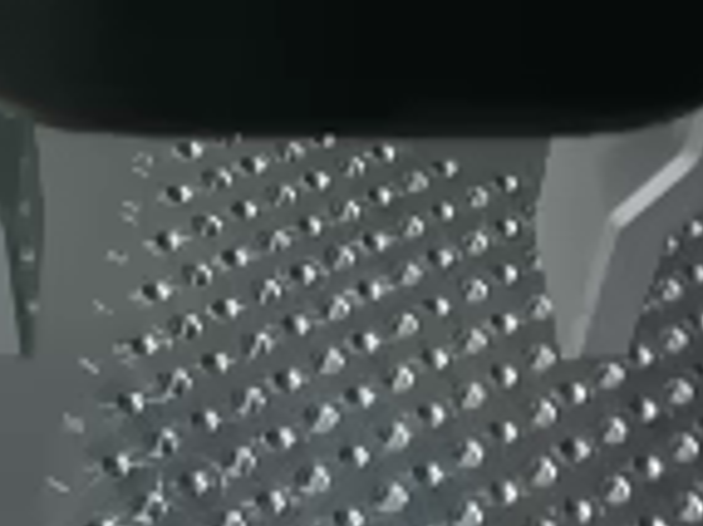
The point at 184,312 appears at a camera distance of 41 cm.
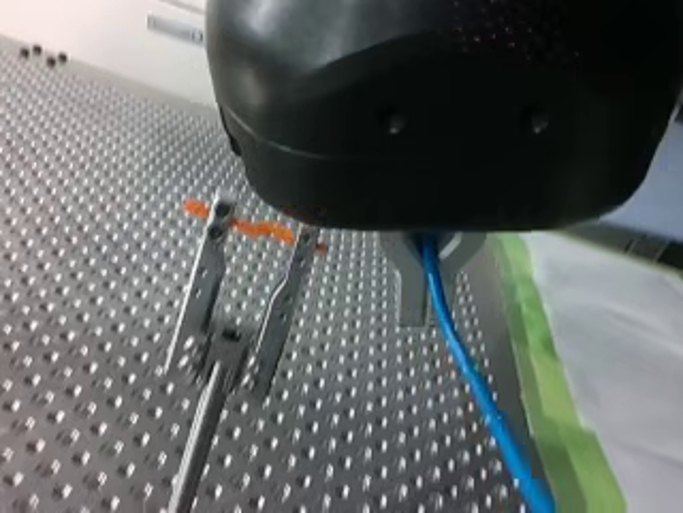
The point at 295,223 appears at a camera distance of 57 cm.
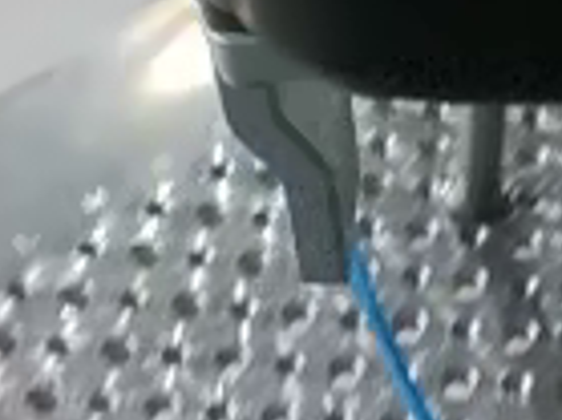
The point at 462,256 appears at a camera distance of 32 cm.
